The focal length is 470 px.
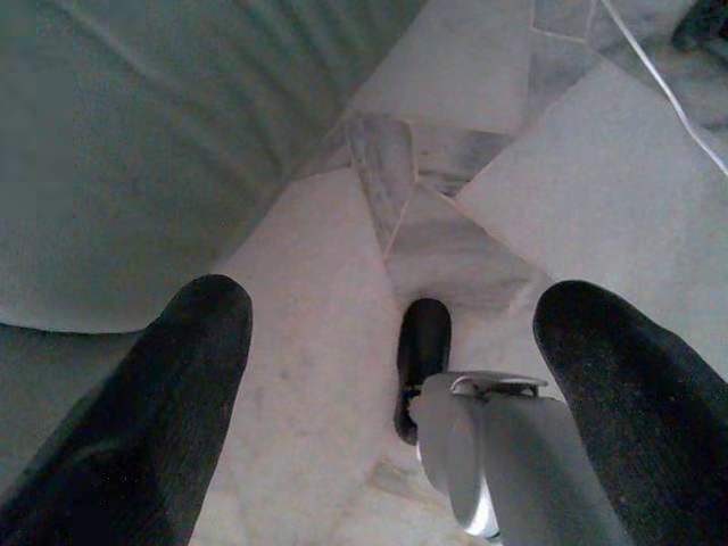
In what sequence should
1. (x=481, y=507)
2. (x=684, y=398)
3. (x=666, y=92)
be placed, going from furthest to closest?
(x=666, y=92), (x=481, y=507), (x=684, y=398)

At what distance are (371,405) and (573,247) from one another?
0.361 m

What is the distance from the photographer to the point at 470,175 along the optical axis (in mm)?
650

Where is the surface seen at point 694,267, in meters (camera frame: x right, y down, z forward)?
(0.458, -0.006, 0.644)

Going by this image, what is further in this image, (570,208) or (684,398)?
(570,208)

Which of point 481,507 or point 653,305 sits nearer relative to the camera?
point 481,507

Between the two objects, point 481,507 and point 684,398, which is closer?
point 684,398

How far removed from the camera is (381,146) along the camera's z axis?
0.653 meters

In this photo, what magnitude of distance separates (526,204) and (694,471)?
627 millimetres

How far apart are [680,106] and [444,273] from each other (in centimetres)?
40.6

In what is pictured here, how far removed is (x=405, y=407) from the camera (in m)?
0.630

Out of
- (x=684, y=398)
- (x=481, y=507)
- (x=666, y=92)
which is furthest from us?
(x=666, y=92)

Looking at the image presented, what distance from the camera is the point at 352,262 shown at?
65.4cm

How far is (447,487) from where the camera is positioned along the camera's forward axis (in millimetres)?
322

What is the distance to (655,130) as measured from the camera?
0.645 meters

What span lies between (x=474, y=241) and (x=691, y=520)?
0.603 m

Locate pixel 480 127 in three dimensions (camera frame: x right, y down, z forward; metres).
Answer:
(0.159, -0.203, 0.650)

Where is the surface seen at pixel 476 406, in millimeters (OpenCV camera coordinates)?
(74, 92, 317)

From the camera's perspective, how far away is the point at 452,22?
2.132 ft

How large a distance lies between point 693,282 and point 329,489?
0.589 meters

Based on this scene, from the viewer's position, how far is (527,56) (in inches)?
25.52

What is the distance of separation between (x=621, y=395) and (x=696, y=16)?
0.765m

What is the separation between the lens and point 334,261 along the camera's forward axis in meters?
0.654
